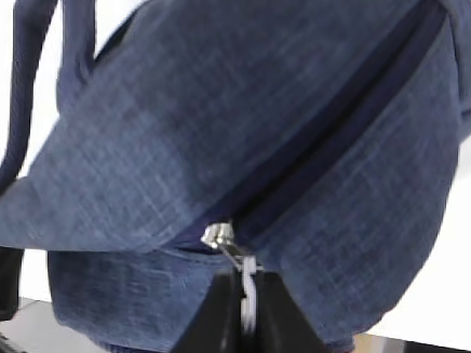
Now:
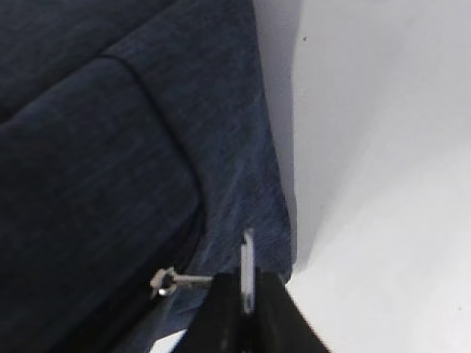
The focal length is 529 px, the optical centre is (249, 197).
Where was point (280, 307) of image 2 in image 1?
on the gripper
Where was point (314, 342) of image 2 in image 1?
on the gripper
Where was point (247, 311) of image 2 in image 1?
on the gripper
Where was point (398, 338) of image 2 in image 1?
out of view
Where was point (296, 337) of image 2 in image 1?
on the gripper
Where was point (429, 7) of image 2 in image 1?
out of view
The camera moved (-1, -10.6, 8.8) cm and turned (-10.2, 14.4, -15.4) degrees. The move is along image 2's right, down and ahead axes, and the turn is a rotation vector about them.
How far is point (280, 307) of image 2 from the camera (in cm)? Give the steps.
In image 1: it moves with the camera, so can't triangulate
Estimated depth ≈ 9.9 cm
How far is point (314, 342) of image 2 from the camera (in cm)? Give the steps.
In image 1: it moves with the camera, so can't triangulate
Estimated depth ≈ 8.8 cm
